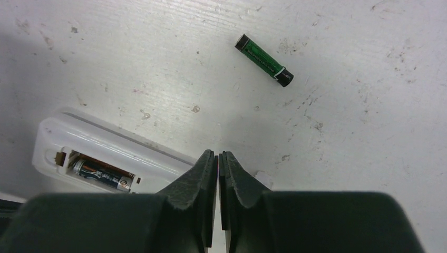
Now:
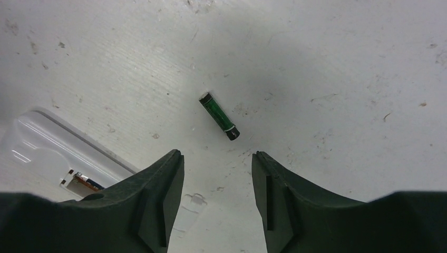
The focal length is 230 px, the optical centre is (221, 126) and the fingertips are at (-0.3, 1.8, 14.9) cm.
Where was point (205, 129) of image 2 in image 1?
[250, 84]
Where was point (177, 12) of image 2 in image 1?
out of view
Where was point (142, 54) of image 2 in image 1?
[158, 13]
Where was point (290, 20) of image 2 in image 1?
out of view
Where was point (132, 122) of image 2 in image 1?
[166, 99]
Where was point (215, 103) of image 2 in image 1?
[254, 44]
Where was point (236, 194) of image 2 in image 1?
[306, 160]
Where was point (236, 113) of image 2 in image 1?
[282, 52]
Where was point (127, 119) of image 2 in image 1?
[160, 98]
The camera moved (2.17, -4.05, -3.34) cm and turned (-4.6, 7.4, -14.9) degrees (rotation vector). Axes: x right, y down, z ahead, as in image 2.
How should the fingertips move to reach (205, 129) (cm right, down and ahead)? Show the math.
Same point in image 1: (250, 84)
Lens distortion: small
With the camera's turn undone = (250, 84) rotated by (4.6, -7.4, 14.9) degrees = (233, 70)
Parallax in y = 70 - 129 = -59 px
Pixels from centre = 70 - 126 = -56 px
Depth = (focal length · move down - pixels from centre · move ahead) / parallax = (230 · (-4.05) - (-56) · (-3.34)) / (-59) = (-931.5 - 187.04) / (-59) = -1118.54 / (-59) = 19.0 cm
Right of the camera = (x - centre x) · depth / focal length = (205 - 221) · 19.0 / 230 = -1.3 cm
Down from the camera = (y - centre y) · depth / focal length = (129 - 126) · 19.0 / 230 = 0.2 cm
From the fingertips = (right, down, depth) - fingertips = (-1.3, 0.2, 19.0) - (-0.3, 1.8, 14.9) = (-1.0, -1.6, 4.1) cm
Between the fingers? no
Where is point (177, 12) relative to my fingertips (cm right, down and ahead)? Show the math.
Same point in image 1: out of view, so can't triangulate
Estimated depth ≈ 15.5 cm
Right of the camera = (x - centre x) · depth / focal length = (177 - 221) · 15.5 / 230 = -3.0 cm
Down from the camera = (y - centre y) · depth / focal length = (12 - 126) · 15.5 / 230 = -7.7 cm
From the fingertips = (right, down, depth) - fingertips = (-3.0, -7.7, 15.5) - (-0.3, 1.8, 14.9) = (-2.7, -9.5, 0.6) cm
Between the fingers? no
